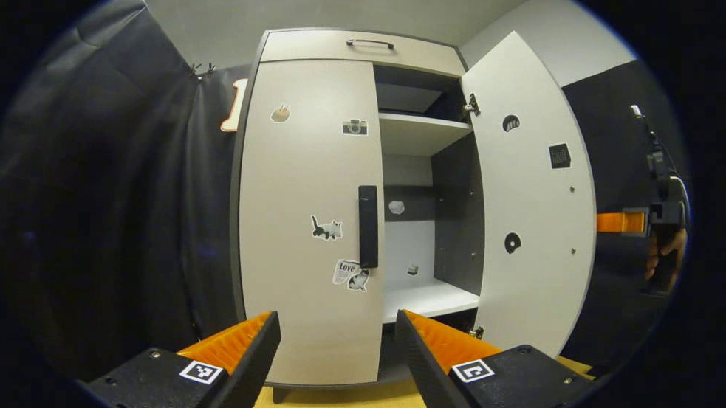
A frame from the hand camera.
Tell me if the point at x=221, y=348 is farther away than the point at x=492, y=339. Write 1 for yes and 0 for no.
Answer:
0
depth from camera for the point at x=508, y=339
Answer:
I'd say 32.4 centimetres.
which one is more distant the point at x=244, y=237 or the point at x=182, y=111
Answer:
The point at x=182, y=111 sits farther back.
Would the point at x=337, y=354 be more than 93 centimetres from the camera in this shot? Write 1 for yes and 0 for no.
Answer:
0
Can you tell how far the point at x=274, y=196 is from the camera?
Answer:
Its depth is about 38.8 centimetres.
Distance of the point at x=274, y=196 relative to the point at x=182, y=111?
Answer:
Somewhere around 81.9 centimetres.
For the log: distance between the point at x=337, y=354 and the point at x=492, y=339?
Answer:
Looks like 33.4 centimetres.
